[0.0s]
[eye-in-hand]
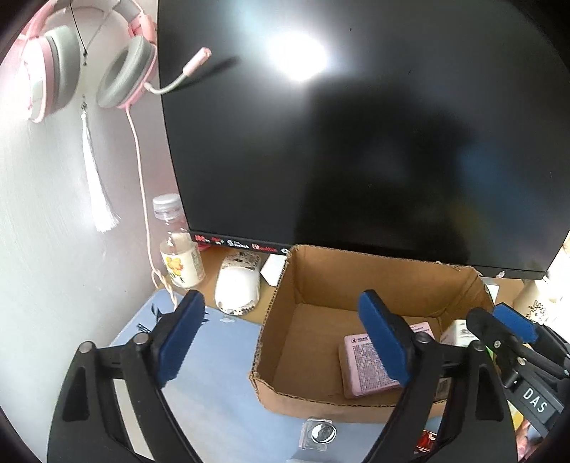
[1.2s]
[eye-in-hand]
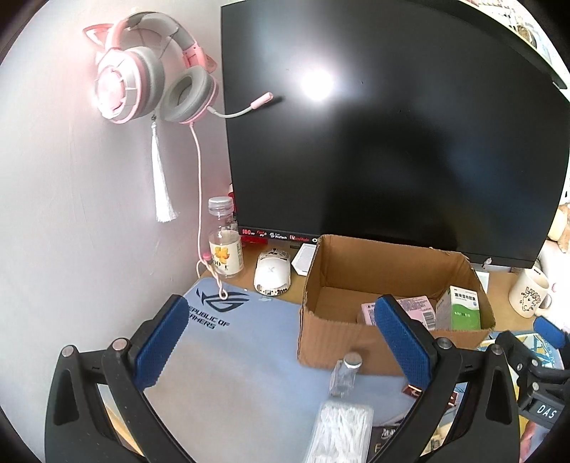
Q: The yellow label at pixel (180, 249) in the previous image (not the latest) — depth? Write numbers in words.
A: two hundred seventy-three millimetres
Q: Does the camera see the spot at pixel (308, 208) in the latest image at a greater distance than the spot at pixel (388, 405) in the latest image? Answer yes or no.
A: yes
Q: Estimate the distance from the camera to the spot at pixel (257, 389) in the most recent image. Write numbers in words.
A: two hundred ten millimetres
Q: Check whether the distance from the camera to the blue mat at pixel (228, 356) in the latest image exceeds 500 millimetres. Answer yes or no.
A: no
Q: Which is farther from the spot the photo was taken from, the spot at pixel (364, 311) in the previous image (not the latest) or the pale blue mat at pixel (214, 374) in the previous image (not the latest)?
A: the pale blue mat at pixel (214, 374) in the previous image (not the latest)
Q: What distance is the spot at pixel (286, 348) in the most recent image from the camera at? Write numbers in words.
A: two hundred sixty-five millimetres
